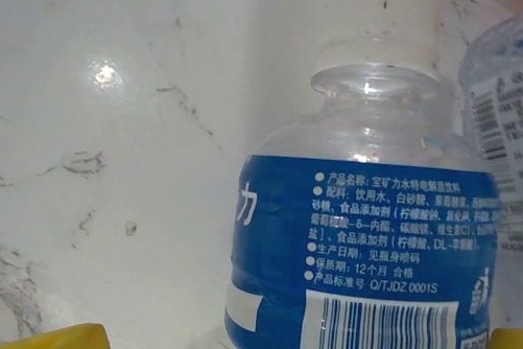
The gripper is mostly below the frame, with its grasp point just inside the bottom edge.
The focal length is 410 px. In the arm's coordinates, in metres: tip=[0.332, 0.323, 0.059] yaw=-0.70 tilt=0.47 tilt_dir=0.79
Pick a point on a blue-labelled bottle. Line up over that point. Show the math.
Blue-labelled bottle: pixel (364, 281)
Where the gripper would land: (298, 348)
Gap right in the image ≈ 0.012 m
Gap up in the image ≈ 0.018 m
Image right, in the arm's axes = (cos(yaw), sin(yaw)) = (cos(-0.70), sin(-0.70)) = (0.765, -0.644)
Image up, in the arm's axes = (-sin(yaw), cos(yaw)) = (0.644, 0.765)
Move = gap right × image right + gap up × image up = 0.012 × (0.765, -0.644) + 0.018 × (0.644, 0.765) = (0.021, 0.006) m
Target = tip + move = (0.332, 0.323) + (0.021, 0.006) = (0.353, 0.329) m
Distance to move = √(0.021² + 0.006²) = 0.022 m
Lined up before moving (within 0.02 m)? 0.022 ≥ 0.02, so no
